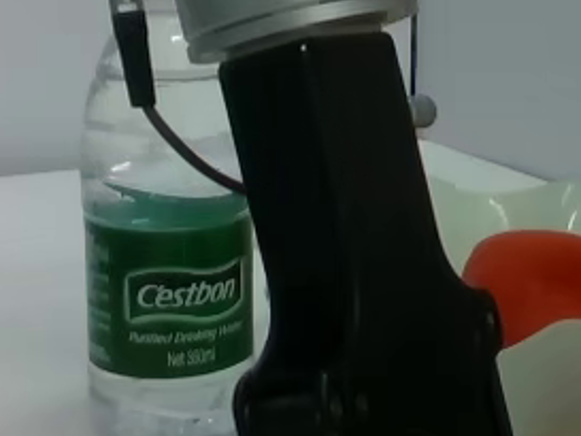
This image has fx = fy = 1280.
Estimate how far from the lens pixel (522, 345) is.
15.9in
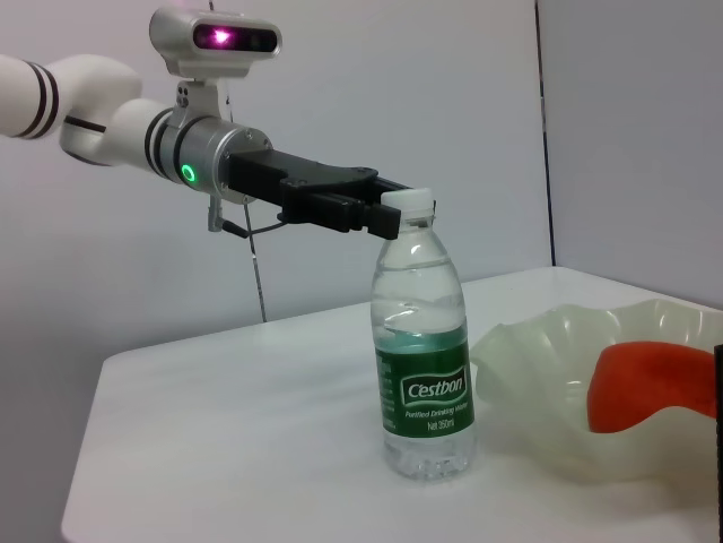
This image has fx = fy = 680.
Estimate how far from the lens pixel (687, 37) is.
26.4in
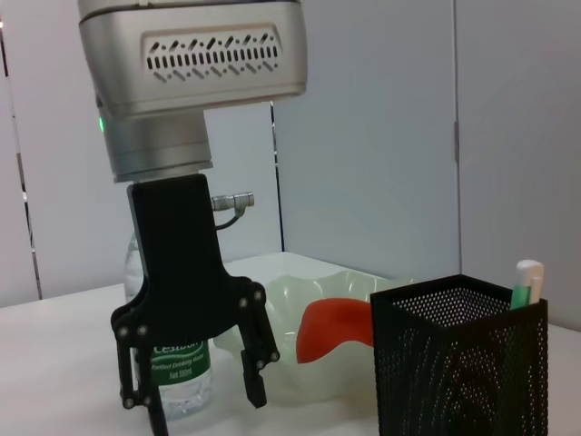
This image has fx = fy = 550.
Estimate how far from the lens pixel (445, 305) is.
14.2in
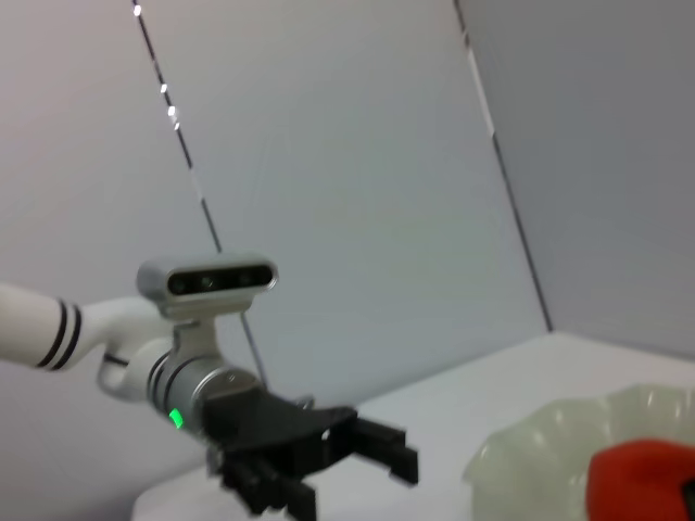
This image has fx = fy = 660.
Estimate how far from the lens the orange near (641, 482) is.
15.6in
